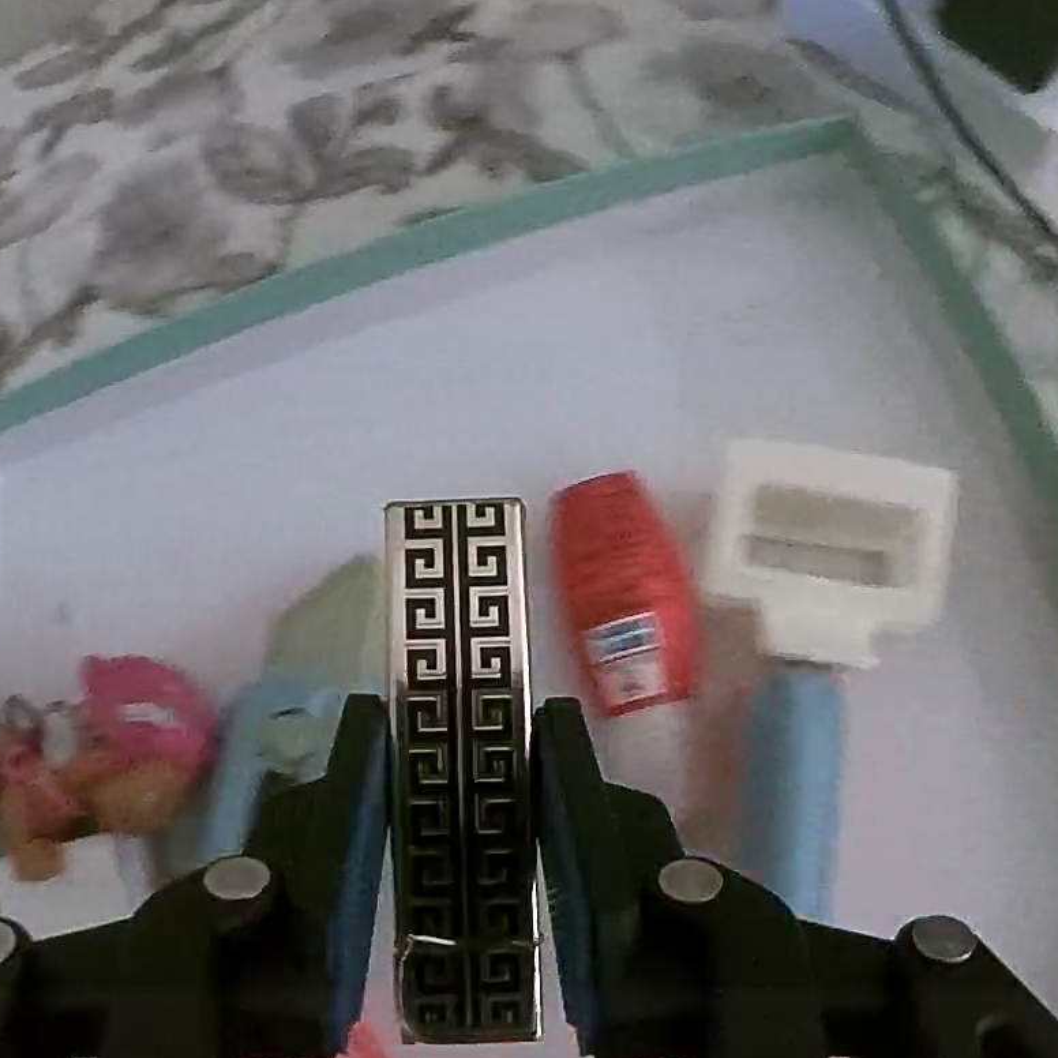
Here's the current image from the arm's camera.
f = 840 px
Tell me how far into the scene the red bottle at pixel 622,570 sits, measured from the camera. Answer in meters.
0.173 meters from the camera.
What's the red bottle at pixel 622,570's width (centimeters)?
My estimate is 2.8 centimeters.
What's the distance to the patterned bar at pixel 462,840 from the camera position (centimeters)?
Approximately 10.4 centimeters.
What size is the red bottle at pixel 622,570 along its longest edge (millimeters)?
Maybe 51 millimeters.
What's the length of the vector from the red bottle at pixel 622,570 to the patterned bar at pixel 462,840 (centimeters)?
8.2 centimeters
